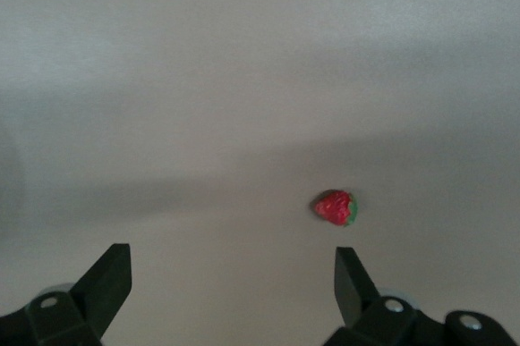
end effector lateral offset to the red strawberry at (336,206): Right: 8.2 cm
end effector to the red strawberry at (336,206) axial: 13.9 cm
